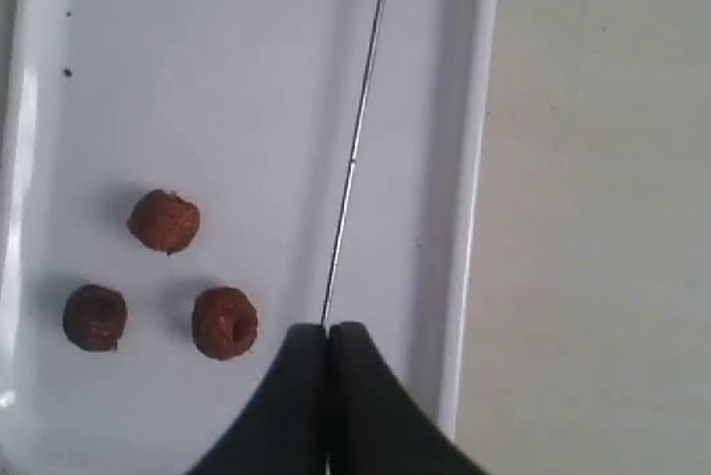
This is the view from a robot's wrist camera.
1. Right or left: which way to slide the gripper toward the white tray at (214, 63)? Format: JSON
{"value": "left"}
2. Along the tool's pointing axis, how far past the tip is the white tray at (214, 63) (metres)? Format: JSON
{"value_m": 0.163}
